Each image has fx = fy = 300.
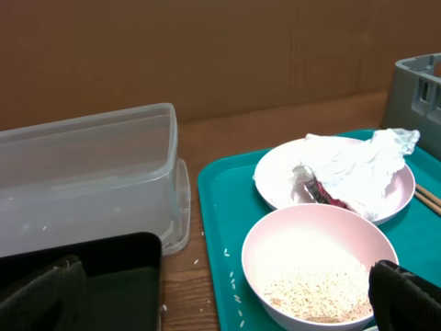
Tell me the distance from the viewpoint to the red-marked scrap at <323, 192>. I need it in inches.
11.9
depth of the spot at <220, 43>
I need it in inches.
21.5
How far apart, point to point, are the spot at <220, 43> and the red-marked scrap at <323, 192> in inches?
14.4
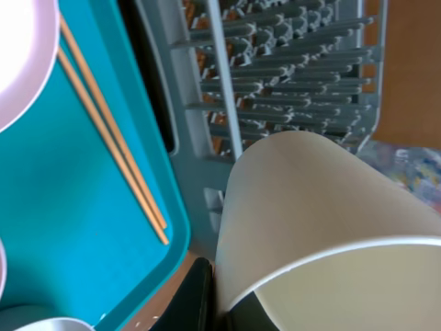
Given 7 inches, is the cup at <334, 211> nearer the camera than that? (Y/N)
Y.
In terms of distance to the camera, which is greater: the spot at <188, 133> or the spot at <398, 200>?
spot at <188, 133>
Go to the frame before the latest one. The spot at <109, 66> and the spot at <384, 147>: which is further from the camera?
spot at <109, 66>
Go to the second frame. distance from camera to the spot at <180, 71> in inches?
10.0
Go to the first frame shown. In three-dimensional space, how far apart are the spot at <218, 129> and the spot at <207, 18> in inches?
7.7
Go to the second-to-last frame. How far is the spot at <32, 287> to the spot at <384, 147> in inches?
14.3
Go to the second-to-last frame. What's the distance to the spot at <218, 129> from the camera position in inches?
22.2
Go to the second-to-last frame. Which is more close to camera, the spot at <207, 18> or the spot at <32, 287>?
spot at <32, 287>
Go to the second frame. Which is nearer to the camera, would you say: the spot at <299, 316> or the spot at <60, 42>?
spot at <299, 316>
